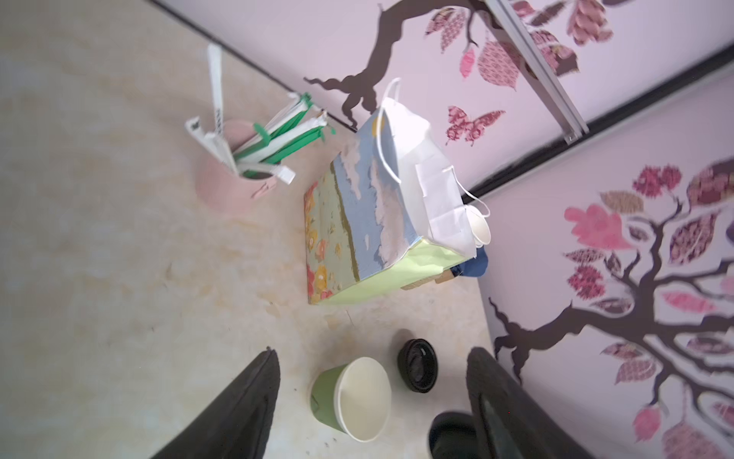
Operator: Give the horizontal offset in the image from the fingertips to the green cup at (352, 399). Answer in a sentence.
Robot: My estimate is 22 mm to the left.
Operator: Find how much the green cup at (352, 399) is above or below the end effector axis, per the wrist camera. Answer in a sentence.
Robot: Nudge it 252 mm down.
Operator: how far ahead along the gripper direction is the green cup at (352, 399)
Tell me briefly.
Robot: Looks like 136 mm.
